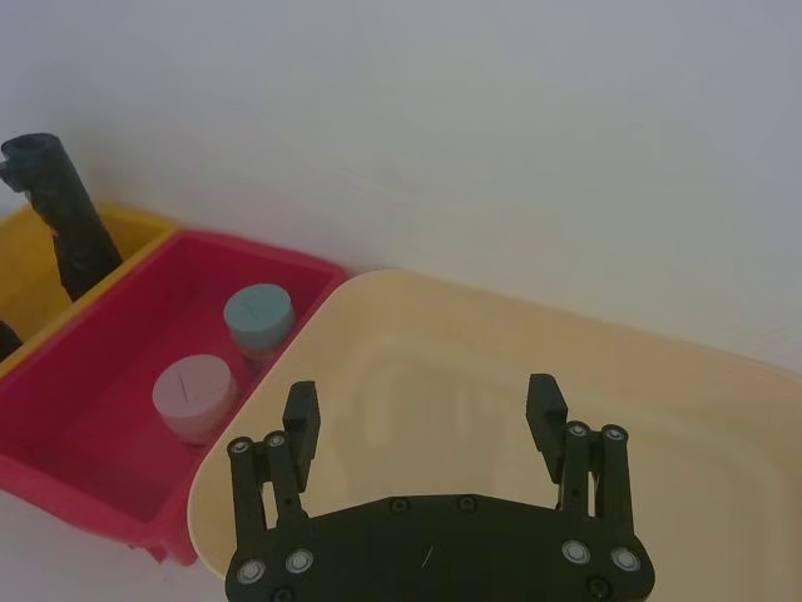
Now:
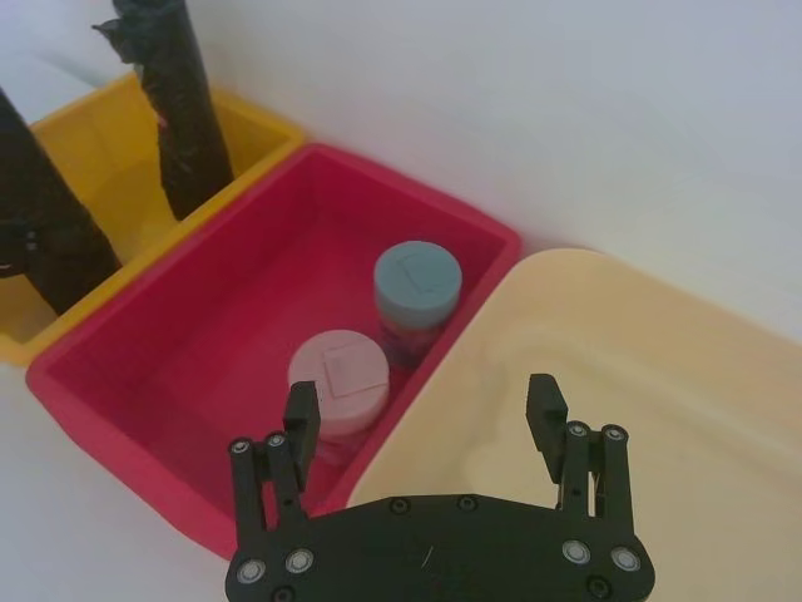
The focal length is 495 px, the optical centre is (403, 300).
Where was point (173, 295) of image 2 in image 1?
[70, 361]
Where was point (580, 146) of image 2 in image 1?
[359, 194]
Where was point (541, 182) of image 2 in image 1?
[347, 226]
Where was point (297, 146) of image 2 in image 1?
[170, 234]
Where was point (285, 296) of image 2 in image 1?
[174, 354]
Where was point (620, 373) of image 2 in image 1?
[448, 361]
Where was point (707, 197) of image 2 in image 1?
[446, 212]
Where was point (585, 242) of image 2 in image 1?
[392, 264]
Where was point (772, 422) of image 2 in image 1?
[560, 372]
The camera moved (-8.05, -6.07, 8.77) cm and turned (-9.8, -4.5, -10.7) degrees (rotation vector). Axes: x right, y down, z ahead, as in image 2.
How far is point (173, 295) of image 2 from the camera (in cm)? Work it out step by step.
Match in image 1: (70, 361)
Lens distortion: small
Without the rotation = (70, 361) rotated by (9.8, 4.5, 10.7) degrees = (125, 219)
Shift in y = 219 − 295 = -76 px
Pixels from centre = 219 − 300 = -81 px
Depth = (focal length × move down − pixels from centre × move ahead) ÷ shift = (495 × (-6.07) − (-81) × 8.77) ÷ (-76) = (-3004.65 − (-710.37)) ÷ (-76) = -2294.28 ÷ (-76) = 30.2 cm
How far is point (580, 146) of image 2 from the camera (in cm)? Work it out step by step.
Match in image 1: (359, 194)
Lens distortion: small
Without the rotation = (359, 194) rotated by (9.8, 4.5, 10.7) degrees = (426, 99)
Shift in x = 426 − 580 = -154 px
Pixels from centre = 426 − 403 = 23 px
Depth = (focal length × move right − pixels from centre × move ahead) ÷ shift = (495 × (-8.05) − 23 × 8.77) ÷ (-154) = (-3984.75 − 201.71) ÷ (-154) = -4186.46 ÷ (-154) = 27.2 cm
